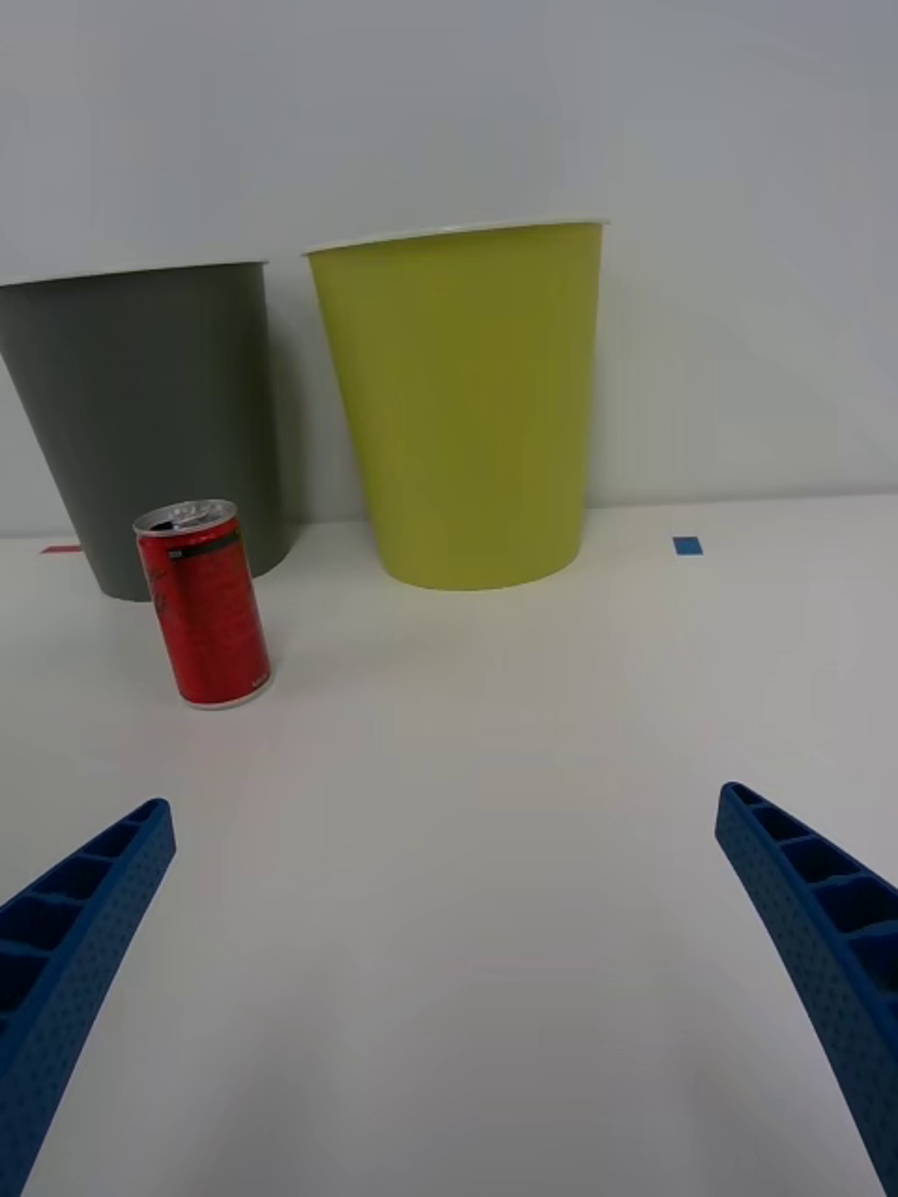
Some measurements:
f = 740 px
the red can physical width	0.050 meters
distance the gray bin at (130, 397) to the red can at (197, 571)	0.187 meters
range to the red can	0.365 meters
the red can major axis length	0.110 meters
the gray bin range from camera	0.482 meters
